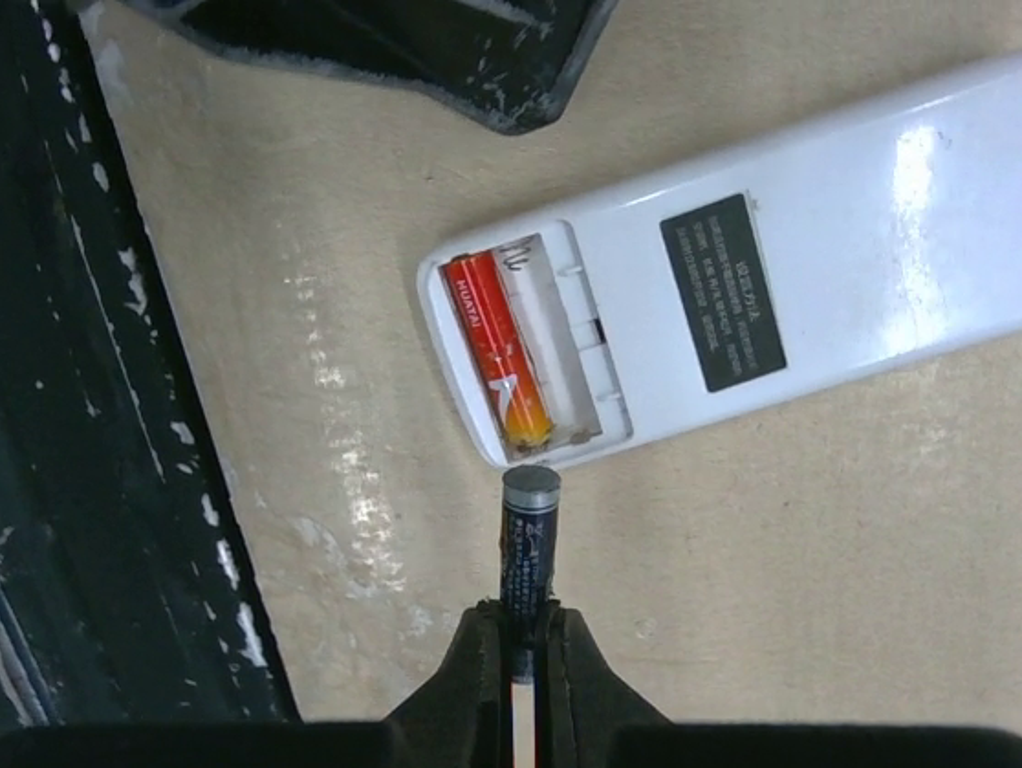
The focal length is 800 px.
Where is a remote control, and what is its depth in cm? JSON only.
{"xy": [828, 239], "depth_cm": 15.6}
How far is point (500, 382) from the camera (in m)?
0.171
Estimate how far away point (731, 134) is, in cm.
16.6
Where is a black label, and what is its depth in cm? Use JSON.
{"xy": [724, 266], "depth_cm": 15.8}
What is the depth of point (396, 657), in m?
0.212
